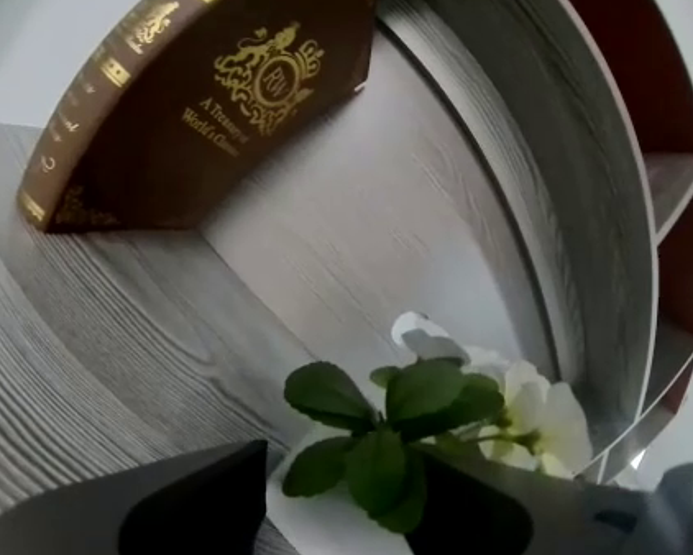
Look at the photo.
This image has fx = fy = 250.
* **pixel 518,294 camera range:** 28.6 centimetres
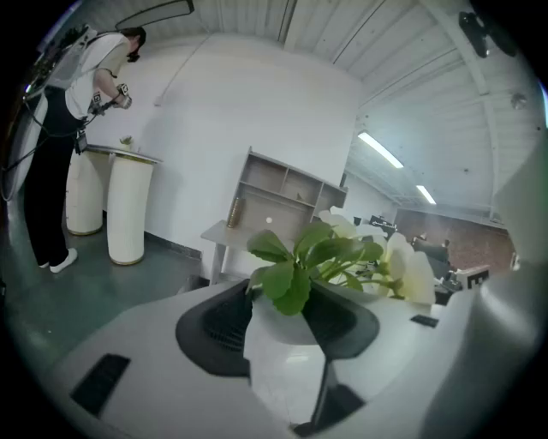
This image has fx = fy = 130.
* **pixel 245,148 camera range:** 95.7 centimetres
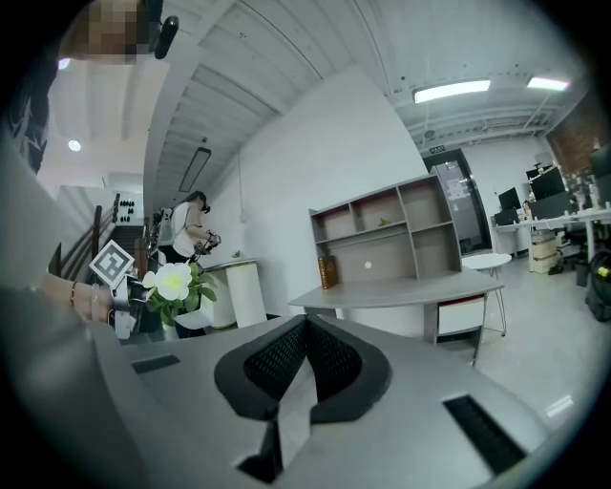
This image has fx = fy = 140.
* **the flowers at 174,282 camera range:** 16.5 centimetres
